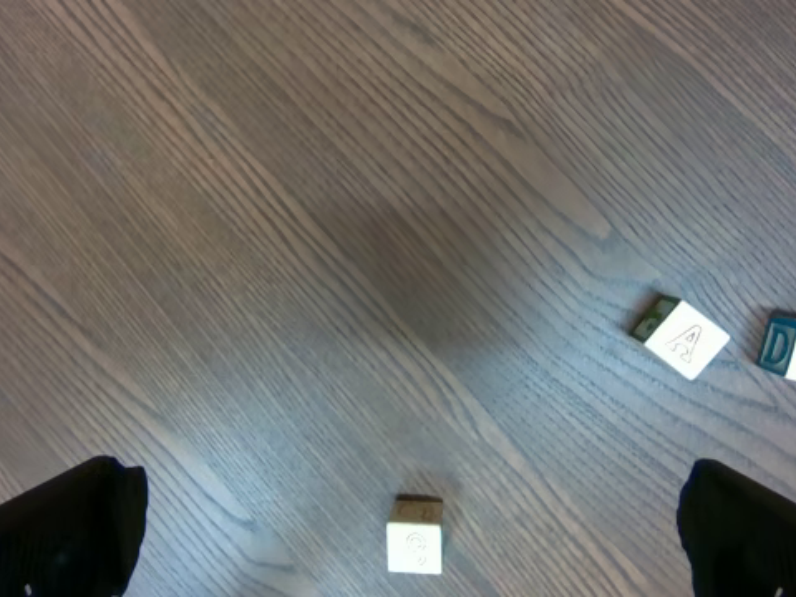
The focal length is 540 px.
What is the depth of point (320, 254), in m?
0.323
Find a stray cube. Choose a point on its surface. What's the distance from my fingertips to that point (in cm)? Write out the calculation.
Where the fingertips would meet: at (386, 490), depth ≈ 9.5 cm
Stray cube: at (413, 528), depth ≈ 30.1 cm
Forward = object depth − fingertip depth = 30.1 − 9.5 = 20.6 cm
Right of the fingertips ≈ 1.3 cm
Down from the fingertips ≈ 9.4 cm
Total distance = √(forward² + right² + down²) = √(20.6² + 1.3² + 9.4²) = 22.7 cm
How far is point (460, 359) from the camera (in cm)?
31.6
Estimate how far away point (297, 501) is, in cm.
34.1
